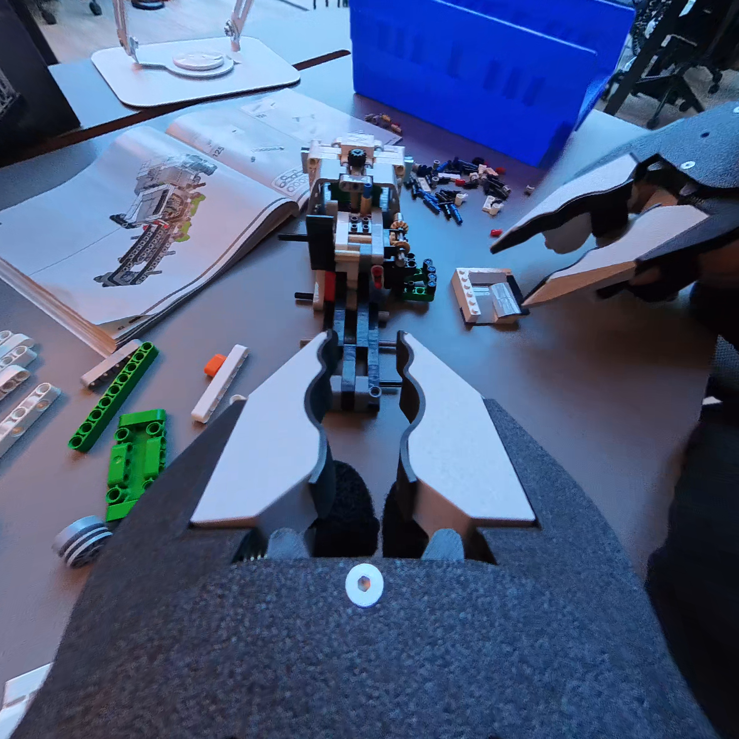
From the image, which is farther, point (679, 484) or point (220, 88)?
point (220, 88)

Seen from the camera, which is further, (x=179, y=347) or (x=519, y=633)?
(x=179, y=347)

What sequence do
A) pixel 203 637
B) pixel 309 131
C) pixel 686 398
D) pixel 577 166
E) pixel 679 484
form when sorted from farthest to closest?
pixel 577 166 → pixel 309 131 → pixel 686 398 → pixel 679 484 → pixel 203 637

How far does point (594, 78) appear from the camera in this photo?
1.358ft

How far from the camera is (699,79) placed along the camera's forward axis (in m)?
2.786

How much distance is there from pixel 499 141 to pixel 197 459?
1.509 ft

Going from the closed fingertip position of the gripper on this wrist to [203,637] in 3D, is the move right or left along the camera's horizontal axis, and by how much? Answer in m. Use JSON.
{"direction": "left", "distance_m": 0.024}

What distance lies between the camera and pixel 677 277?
0.725ft

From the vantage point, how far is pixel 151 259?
240 mm

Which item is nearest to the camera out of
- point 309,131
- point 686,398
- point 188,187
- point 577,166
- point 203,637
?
point 203,637

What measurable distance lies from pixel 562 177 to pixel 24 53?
0.538 meters

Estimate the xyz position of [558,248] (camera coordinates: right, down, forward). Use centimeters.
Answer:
(16.3, -10.5, 26.7)

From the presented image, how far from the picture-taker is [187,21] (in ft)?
7.779

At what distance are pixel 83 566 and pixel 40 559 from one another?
0.021 meters

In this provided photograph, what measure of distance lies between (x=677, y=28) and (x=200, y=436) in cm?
376.4

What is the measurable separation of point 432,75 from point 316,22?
0.367 m

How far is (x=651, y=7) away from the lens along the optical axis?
214.1 cm

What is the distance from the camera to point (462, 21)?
309 millimetres

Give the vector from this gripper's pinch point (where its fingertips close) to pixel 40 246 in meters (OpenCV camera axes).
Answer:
(-0.250, -0.079, 0.083)

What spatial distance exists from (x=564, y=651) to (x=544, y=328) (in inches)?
9.66

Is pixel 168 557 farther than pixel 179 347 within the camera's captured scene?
No

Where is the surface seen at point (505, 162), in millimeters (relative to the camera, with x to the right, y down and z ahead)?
(162, -248, 371)

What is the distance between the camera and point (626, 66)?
255.9 centimetres

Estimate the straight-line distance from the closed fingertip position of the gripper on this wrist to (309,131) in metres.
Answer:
0.338

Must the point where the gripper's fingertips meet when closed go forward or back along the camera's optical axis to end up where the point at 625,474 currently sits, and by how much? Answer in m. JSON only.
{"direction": "forward", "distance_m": 0.042}

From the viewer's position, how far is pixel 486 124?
0.365 metres

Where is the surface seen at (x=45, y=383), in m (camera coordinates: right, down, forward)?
(-0.189, 0.008, 0.181)
